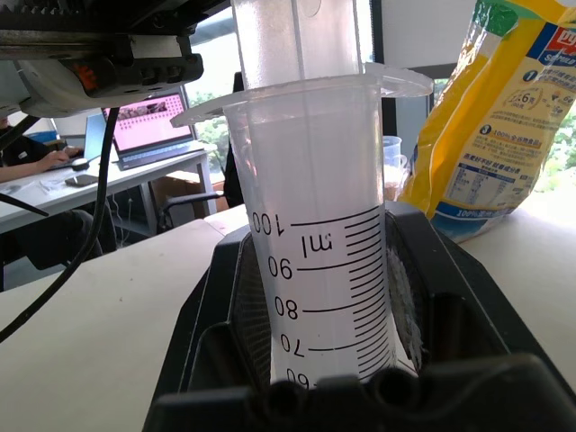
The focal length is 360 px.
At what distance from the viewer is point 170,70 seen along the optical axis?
0.398 ft

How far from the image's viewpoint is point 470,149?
13.69 inches

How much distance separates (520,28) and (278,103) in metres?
0.294

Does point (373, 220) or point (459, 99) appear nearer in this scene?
point (373, 220)

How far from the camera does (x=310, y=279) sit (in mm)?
78

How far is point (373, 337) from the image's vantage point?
0.281ft

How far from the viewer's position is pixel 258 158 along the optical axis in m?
0.075

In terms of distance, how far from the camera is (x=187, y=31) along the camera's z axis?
0.120 m

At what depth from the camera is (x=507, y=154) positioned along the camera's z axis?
0.338 m

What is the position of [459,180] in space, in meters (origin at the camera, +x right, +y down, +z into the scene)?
(0.180, -0.035, 0.363)

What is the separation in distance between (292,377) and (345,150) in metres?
0.057

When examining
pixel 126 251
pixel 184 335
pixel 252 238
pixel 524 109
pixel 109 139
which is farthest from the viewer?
pixel 126 251

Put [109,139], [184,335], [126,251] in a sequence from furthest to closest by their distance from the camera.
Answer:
[126,251] > [109,139] > [184,335]

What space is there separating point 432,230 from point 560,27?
11.38 inches

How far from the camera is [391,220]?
8.2 cm

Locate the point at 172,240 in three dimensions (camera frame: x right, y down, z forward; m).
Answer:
(-0.158, 0.036, 0.503)

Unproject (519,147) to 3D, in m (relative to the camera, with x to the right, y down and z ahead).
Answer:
(0.221, -0.064, 0.332)

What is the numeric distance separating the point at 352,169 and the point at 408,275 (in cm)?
2.4

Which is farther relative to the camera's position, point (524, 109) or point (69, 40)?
point (524, 109)

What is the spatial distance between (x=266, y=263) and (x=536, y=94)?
332 mm

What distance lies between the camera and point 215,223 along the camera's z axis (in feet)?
1.804

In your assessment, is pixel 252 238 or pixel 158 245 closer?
pixel 252 238

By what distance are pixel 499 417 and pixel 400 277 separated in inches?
1.31
